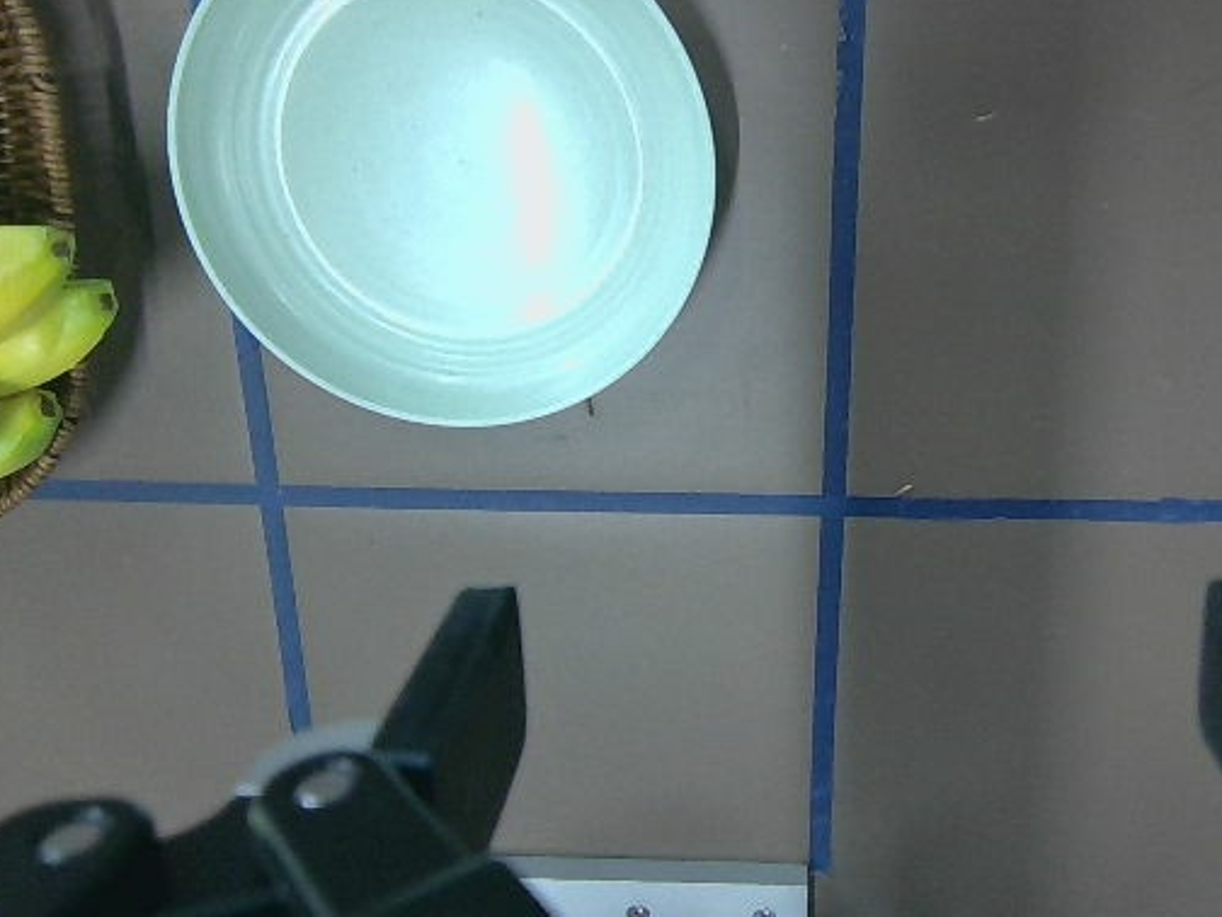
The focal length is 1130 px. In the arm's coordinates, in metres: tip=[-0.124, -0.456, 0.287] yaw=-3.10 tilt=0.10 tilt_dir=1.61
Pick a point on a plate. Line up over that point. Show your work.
Plate: at (444, 158)
Where the gripper would land: (824, 204)
Error right in the picture ≈ -0.142 m
Error up in the picture ≈ 0.021 m
Picture right, in the arm's axes = (cos(yaw), sin(yaw)) = (cos(-3.10), sin(-3.10)) = (-0.999, -0.042)
Picture up, in the arm's axes = (-sin(yaw), cos(yaw)) = (0.042, -0.999)
Move = error right × picture right + error up × picture up = -0.142 × (-0.999, -0.042) + 0.021 × (0.042, -0.999) = (0.143, -0.015) m
Goal = tip + move = (-0.124, -0.456) + (0.143, -0.015) = (0.019, -0.471) m
Distance to move = √(0.143² + (-0.015)²) = 0.144 m
Lined up already (within 0.02 m)? 0.144 ≥ 0.02, so no
